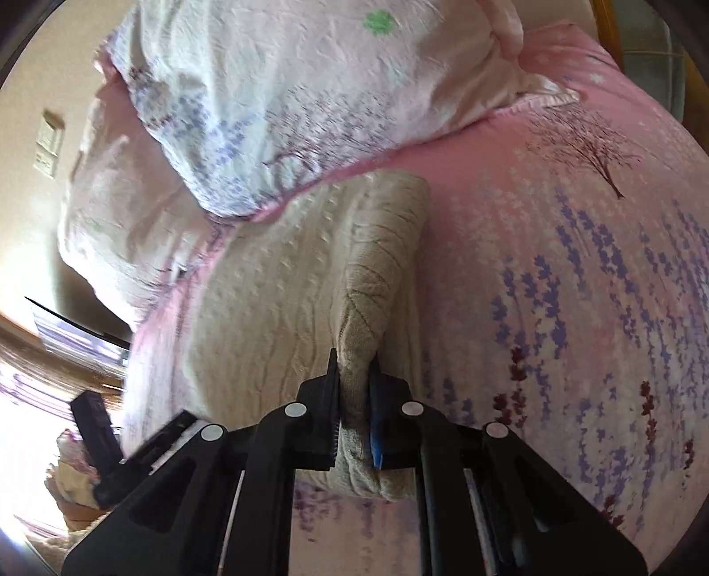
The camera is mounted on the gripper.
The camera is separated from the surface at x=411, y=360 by 15.8 centimeters.
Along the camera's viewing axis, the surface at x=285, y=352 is 18.3 centimeters out.
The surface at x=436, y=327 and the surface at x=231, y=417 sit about 16.2 centimeters from each other.
